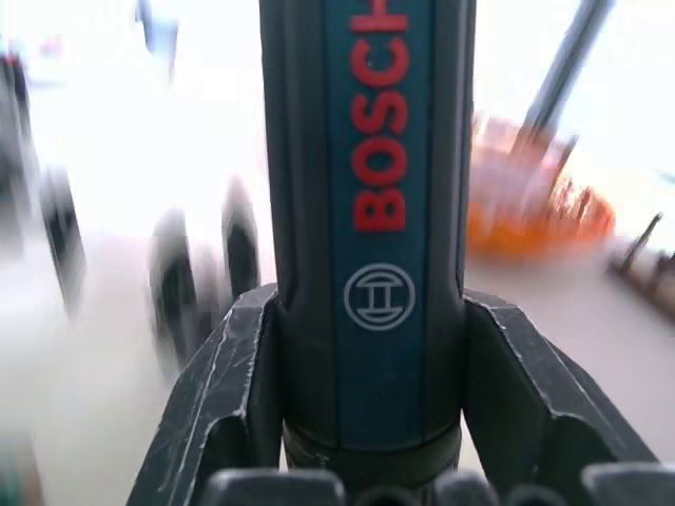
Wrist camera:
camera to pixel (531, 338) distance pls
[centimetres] 6.3 cm
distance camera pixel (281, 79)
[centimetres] 6.0 cm
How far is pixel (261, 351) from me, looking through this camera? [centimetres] 6.3 cm
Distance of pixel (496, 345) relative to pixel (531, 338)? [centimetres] 0.5 cm
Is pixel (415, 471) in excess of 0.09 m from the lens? No
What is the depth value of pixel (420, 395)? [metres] 0.070 m
